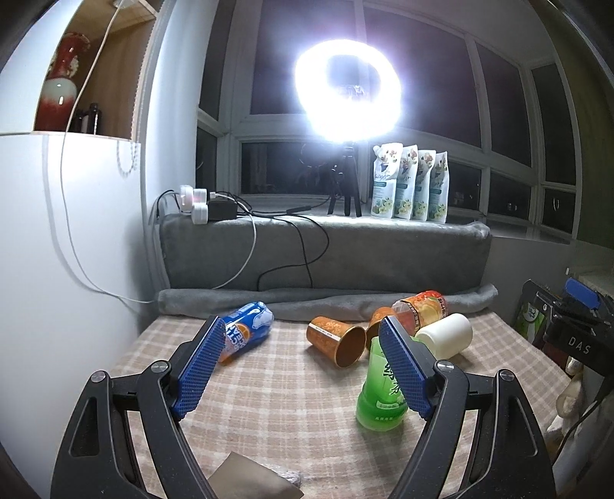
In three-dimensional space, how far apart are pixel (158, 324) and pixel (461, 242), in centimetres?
about 73.3cm

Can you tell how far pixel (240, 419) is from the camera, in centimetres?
about 24.2cm

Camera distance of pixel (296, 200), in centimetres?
about 125.6cm

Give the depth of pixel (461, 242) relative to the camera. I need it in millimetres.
about 493mm

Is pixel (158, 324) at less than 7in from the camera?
no

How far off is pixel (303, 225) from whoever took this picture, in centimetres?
about 48.1cm

